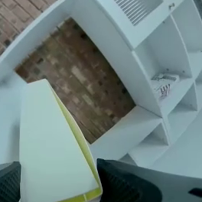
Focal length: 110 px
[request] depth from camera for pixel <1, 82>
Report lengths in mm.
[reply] 408 mm
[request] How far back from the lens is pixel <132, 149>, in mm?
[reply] 882 mm
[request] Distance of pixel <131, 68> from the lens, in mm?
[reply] 538 mm
